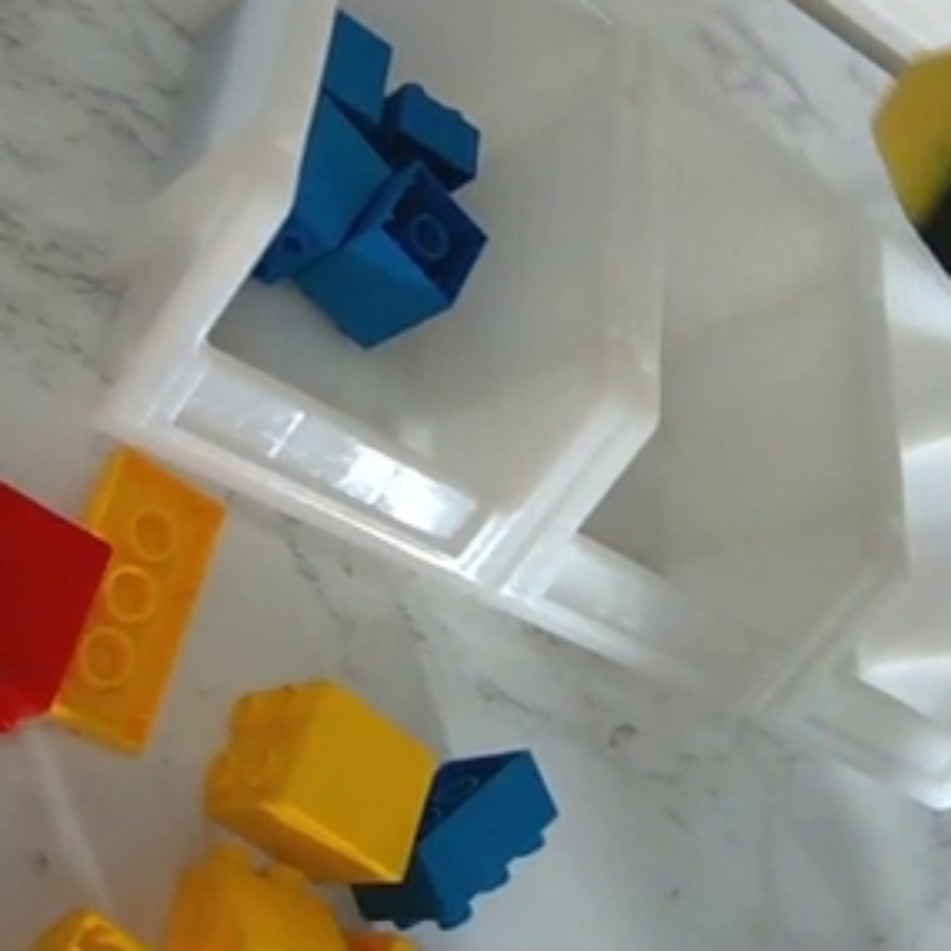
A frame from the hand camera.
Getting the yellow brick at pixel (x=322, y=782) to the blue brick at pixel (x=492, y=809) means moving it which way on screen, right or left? right
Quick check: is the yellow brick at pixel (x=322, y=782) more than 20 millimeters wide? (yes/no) yes
